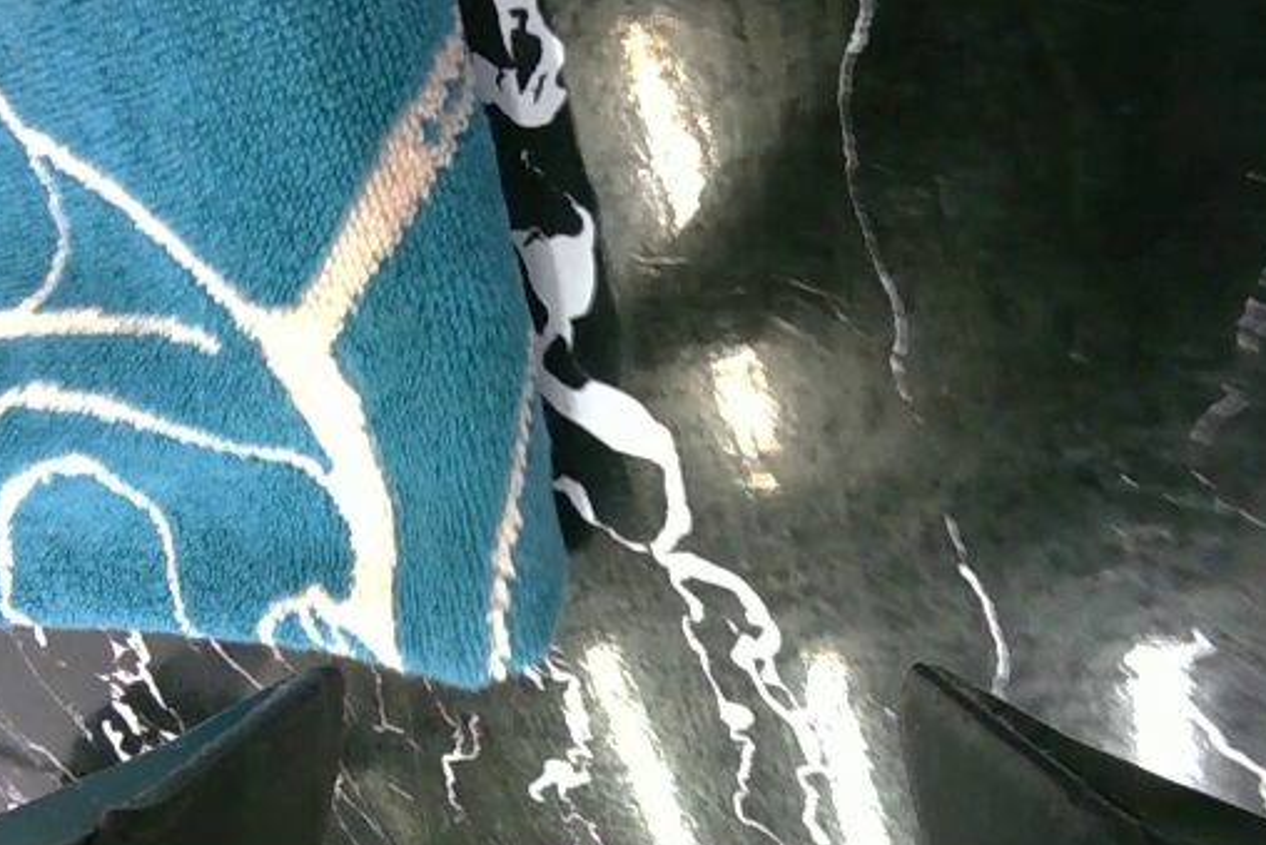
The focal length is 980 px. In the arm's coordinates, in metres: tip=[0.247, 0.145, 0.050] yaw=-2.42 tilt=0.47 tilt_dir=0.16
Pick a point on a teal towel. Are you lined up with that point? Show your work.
Teal towel: at (150, 305)
Where the gripper would land: (711, 541)
Gap right in the image ≈ -0.084 m
Gap up in the image ≈ 0.046 m
Image right, in the arm's axes = (cos(yaw), sin(yaw)) = (cos(-2.42), sin(-2.42)) = (-0.751, -0.661)
Image up, in the arm's axes = (-sin(yaw), cos(yaw)) = (0.661, -0.751)
Move = gap right × image right + gap up × image up = -0.084 × (-0.751, -0.661) + 0.046 × (0.661, -0.751) = (0.093, 0.021) m
New position = tip + move = (0.247, 0.145) + (0.093, 0.021) = (0.340, 0.166) m
Length of the move = √(0.093² + 0.021²) = 0.095 m
Lined up (within 0.02 m)? 0.095 ≥ 0.02, so no
